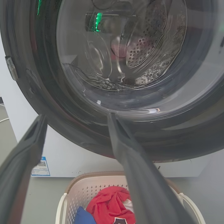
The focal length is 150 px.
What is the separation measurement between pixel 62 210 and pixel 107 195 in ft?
0.501

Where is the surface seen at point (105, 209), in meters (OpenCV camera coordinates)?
(-0.017, 0.260, 0.414)

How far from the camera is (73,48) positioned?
320 mm

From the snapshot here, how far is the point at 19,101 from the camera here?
0.339 m

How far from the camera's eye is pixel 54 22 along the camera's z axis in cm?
26.5

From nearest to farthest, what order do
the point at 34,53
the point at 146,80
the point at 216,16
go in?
the point at 34,53
the point at 216,16
the point at 146,80

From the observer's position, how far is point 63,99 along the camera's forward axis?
32.3 centimetres

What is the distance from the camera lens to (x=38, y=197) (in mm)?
494

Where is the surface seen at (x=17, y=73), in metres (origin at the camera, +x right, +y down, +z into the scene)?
(-0.186, -0.076, 0.269)

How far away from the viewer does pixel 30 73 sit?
10.93 inches

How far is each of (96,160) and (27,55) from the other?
36.4 cm

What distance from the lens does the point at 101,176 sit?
1.429ft

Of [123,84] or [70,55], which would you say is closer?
[70,55]

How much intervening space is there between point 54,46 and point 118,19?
0.146 m

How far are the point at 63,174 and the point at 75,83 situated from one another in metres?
0.347

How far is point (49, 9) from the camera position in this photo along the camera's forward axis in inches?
9.56

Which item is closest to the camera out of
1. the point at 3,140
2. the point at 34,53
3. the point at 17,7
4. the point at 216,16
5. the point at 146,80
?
the point at 17,7

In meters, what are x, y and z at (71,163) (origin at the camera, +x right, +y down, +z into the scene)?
(-0.132, 0.167, 0.488)

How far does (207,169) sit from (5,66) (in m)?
0.789

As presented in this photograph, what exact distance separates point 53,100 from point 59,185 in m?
0.378

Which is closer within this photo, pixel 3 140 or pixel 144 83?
pixel 144 83

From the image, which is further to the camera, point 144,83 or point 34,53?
point 144,83

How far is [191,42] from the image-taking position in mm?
354
